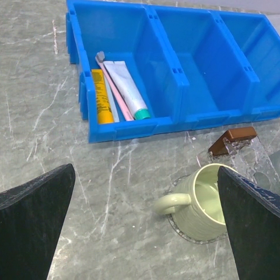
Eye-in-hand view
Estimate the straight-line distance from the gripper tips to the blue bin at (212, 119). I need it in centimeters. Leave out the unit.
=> 34.9
